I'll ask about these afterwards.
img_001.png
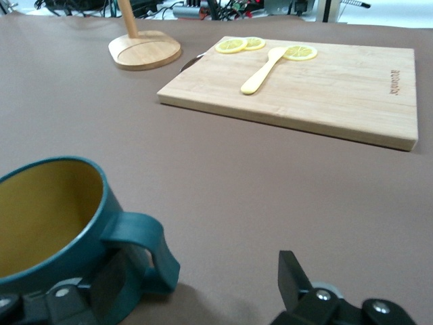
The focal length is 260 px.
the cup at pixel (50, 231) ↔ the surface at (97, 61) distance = 47 cm
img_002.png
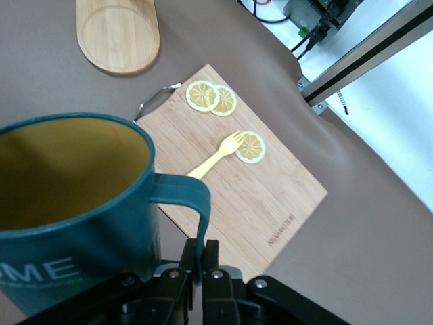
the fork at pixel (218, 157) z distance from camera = 45 cm
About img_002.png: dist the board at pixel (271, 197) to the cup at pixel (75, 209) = 36 cm
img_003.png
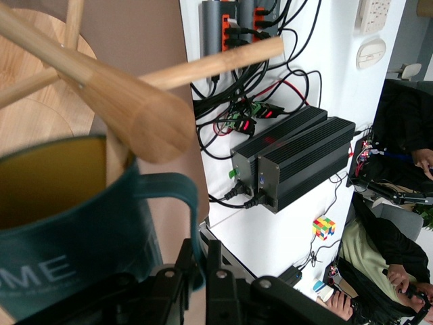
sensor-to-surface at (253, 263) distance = 81 cm
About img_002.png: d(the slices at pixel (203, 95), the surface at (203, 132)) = 7 cm
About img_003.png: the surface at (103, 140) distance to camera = 14 cm
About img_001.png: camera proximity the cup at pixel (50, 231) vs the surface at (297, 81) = the cup at pixel (50, 231)
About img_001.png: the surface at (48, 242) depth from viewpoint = 18 cm
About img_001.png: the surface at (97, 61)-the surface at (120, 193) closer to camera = the surface at (120, 193)
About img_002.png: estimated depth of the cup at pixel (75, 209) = 16 cm
